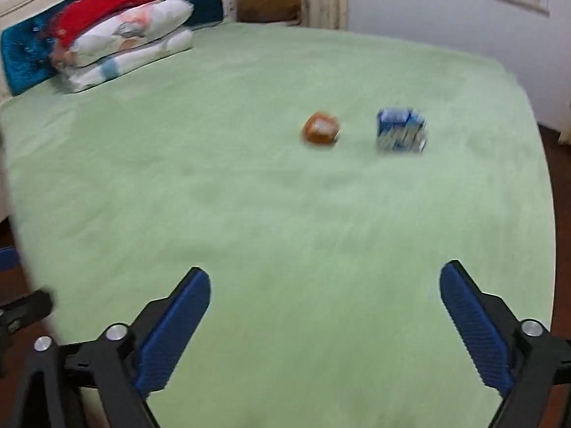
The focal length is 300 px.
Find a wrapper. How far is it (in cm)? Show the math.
Location: (321, 128)
Edges: (304, 124), (339, 135)
Apparent span = sqrt((339 - 304)^2 + (135 - 124)^2) = 37 px
Actual span: about 5.7 cm
Distance = focal length * actual span / apparent span = 300 * 5.7 / 37 = 46.2 cm
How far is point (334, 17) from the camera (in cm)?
209.3
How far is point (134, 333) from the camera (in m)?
0.07
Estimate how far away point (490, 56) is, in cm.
175.5
